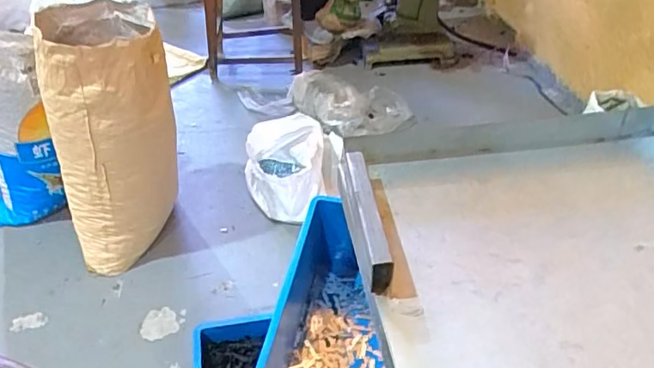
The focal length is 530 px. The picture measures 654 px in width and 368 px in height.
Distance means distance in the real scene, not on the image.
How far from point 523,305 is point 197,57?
2.421 meters

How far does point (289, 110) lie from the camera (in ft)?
7.765

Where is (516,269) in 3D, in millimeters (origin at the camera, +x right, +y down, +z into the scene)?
(179, 81, 529)

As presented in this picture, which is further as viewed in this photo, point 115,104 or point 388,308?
point 115,104

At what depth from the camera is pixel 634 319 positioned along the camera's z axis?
0.483 metres

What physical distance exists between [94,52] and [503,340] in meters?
1.095

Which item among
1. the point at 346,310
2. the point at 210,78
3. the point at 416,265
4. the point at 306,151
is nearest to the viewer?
the point at 416,265

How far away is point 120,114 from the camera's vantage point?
130.4 centimetres

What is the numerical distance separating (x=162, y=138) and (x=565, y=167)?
106.1 centimetres

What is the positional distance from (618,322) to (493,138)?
10.81 inches

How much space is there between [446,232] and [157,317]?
1152mm

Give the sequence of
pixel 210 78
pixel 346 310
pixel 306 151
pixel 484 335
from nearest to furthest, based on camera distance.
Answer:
pixel 484 335 < pixel 346 310 < pixel 306 151 < pixel 210 78

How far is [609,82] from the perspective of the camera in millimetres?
2434

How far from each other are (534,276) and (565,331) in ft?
0.214

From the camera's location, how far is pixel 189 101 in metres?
2.403

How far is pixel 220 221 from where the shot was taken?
70.01 inches

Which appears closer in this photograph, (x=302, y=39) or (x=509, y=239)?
(x=509, y=239)

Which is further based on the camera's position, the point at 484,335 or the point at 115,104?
the point at 115,104

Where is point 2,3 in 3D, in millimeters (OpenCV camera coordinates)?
(-972, -541, 1507)

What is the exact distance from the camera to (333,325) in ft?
3.906

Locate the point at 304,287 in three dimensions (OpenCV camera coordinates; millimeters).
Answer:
(-55, 247, 1284)

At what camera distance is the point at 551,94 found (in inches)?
106.33

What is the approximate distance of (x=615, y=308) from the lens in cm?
49.3
